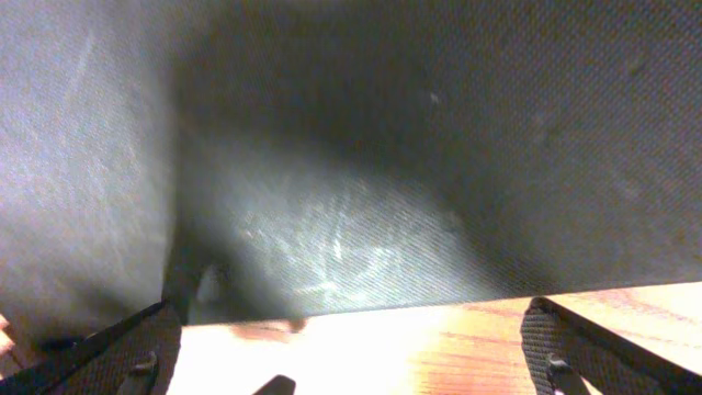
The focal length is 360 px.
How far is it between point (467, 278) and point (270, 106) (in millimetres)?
125

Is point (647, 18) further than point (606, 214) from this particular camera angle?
No

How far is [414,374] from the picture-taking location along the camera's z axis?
21.8 cm

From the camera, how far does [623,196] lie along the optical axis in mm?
148

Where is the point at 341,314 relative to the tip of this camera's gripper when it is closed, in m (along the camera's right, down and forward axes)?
(-0.003, 0.033, 0.108)

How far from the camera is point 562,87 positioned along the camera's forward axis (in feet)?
0.432

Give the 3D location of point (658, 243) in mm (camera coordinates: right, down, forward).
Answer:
(137, 21, 156)

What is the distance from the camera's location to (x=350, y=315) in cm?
20.3

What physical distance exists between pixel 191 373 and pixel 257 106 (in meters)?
0.204

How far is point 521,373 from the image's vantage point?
204 millimetres

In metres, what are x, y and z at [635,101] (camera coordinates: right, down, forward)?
(0.107, -0.035, 0.131)

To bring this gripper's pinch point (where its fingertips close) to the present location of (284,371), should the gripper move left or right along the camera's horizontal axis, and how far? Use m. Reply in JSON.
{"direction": "left", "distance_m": 0.041}

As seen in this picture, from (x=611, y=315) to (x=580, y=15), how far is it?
14.4cm

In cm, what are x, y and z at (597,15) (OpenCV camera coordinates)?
(8.5, -6.2, 12.1)

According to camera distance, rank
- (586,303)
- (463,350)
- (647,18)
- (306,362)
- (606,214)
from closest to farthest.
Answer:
1. (647,18)
2. (606,214)
3. (586,303)
4. (463,350)
5. (306,362)

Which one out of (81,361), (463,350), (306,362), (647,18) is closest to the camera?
(81,361)

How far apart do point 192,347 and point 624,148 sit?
0.263m

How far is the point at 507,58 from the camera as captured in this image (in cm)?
13.0

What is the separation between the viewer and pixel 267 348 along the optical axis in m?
0.226

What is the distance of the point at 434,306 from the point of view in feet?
0.626

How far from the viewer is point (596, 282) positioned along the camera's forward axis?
0.169 metres

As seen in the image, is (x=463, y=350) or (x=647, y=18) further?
(x=463, y=350)

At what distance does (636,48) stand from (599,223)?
7.1 cm

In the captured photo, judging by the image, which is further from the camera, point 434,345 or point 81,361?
point 434,345

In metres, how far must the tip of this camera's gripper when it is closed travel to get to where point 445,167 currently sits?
0.086

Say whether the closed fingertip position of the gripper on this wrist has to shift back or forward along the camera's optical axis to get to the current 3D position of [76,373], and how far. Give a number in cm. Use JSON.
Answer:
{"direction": "back", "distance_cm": 3.1}
